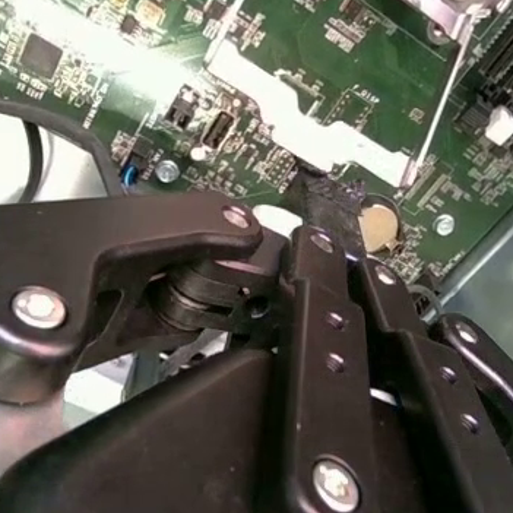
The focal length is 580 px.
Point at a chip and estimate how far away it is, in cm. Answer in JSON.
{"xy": [41, 56], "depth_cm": 18.1}
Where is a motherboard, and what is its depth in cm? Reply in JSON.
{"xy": [417, 53], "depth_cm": 18.0}
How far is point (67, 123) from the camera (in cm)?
18.1
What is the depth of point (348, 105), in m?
0.189
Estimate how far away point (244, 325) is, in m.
0.116
